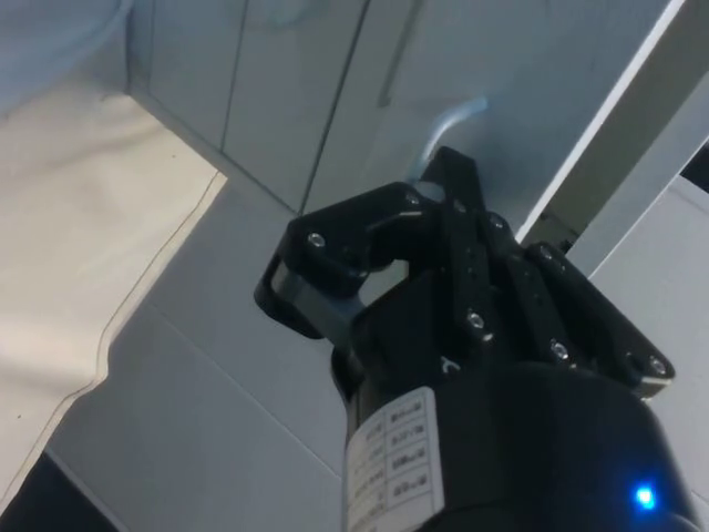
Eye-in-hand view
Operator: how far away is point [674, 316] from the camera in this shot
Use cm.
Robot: 114.8 cm
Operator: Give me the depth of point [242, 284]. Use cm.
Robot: 136.9 cm
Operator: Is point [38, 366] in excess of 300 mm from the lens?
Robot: yes
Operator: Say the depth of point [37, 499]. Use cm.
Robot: 147.5 cm
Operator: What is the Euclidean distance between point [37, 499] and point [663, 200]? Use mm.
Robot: 1396 mm
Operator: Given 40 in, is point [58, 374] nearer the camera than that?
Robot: yes
